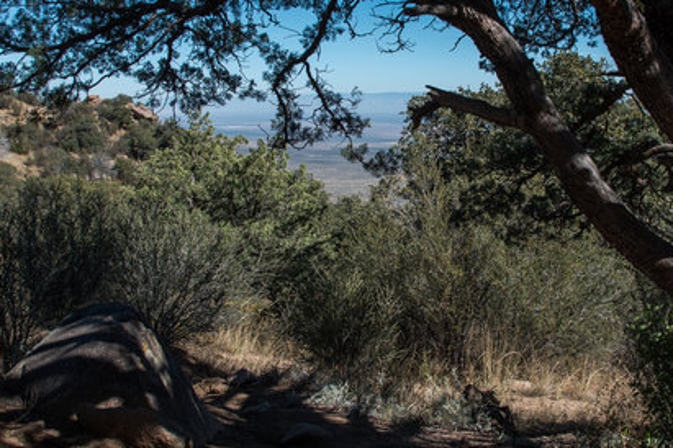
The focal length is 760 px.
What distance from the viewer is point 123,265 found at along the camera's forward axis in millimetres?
9999

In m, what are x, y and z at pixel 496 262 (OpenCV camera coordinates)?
(2.13, 0.50, 9.98)

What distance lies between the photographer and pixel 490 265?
1002 centimetres

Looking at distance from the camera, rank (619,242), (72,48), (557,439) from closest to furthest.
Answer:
1. (619,242)
2. (72,48)
3. (557,439)

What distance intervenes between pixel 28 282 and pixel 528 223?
5.55 metres

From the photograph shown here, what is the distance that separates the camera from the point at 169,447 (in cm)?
542

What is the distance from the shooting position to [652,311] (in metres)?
6.19

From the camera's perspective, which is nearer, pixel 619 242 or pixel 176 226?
pixel 619 242

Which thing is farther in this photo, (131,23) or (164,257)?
(164,257)

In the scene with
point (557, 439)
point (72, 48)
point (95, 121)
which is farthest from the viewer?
point (95, 121)

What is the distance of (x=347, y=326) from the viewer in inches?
386

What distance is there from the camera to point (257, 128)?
6.90m

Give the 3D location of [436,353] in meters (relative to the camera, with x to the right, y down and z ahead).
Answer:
(1.34, 1.72, 10.13)

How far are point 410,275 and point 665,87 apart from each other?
6557 mm

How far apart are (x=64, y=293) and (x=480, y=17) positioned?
698cm

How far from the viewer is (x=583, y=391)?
31.2 ft

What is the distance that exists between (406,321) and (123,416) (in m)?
5.45

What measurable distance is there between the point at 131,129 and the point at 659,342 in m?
33.9

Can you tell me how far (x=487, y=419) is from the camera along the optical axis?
7650mm

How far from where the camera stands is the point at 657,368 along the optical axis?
593 centimetres

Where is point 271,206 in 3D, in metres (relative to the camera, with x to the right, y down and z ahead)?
(-1.12, -0.31, 13.36)

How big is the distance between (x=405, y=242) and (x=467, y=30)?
626 centimetres

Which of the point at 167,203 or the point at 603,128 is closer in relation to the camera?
the point at 603,128
